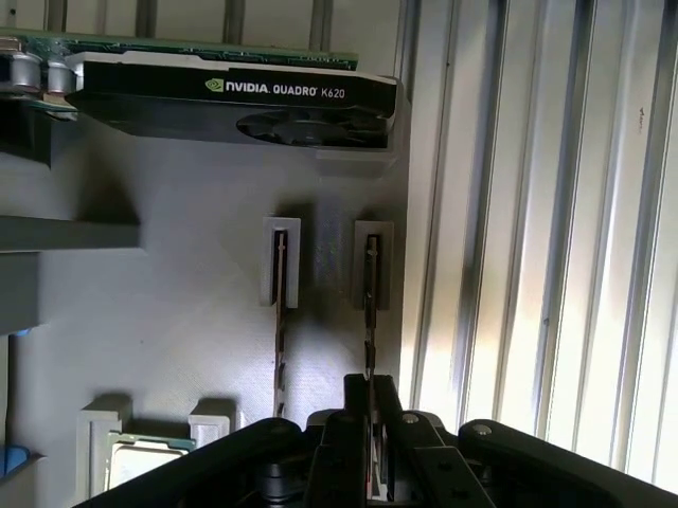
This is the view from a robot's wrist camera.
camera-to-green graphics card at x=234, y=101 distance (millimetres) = 109
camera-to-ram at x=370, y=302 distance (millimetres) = 182
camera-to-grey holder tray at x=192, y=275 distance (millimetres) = 183
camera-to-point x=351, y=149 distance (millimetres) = 176
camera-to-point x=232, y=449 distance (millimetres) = 94
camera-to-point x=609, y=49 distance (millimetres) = 186
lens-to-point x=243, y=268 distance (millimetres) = 183
